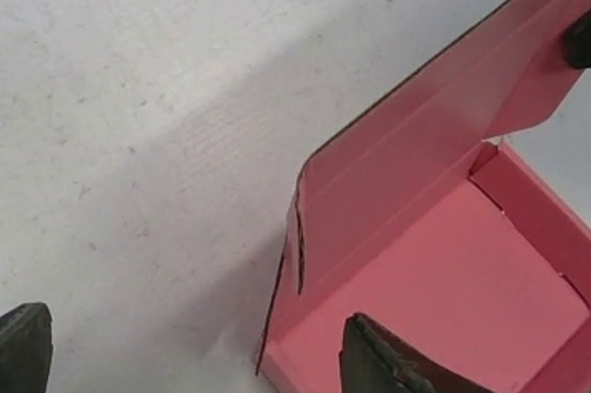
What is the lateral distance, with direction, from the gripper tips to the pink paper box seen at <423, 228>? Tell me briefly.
87 mm right.

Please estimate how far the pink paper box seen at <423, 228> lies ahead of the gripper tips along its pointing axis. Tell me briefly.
91 mm in the pointing direction.

